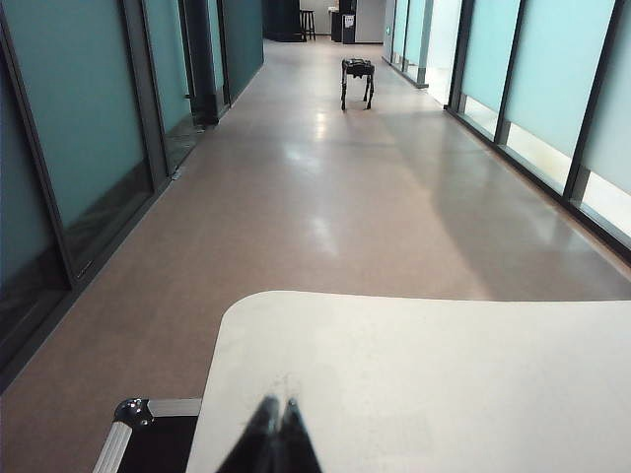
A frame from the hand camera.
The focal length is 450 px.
Operator: Of the two, the spot at pixel <610, 159> and the spot at pixel <540, 48>, which one is farther back?
Robot: The spot at pixel <540, 48>.
Operator: Roughly how far is the spot at pixel <610, 159> from the spot at pixel <70, 396> in the actual scene?
Robot: About 2.37 m.
Operator: Let me know the depth of the spot at pixel <179, 437>.
Robot: About 0.55 m.
Operator: Which object lies further away from the lens, the spot at pixel <481, 137> or the spot at pixel <70, 396>?
Robot: The spot at pixel <481, 137>.
Operator: Order the spot at pixel <353, 63> and the spot at pixel <192, 129> by distance to the camera: which is closest?
Robot: The spot at pixel <192, 129>.
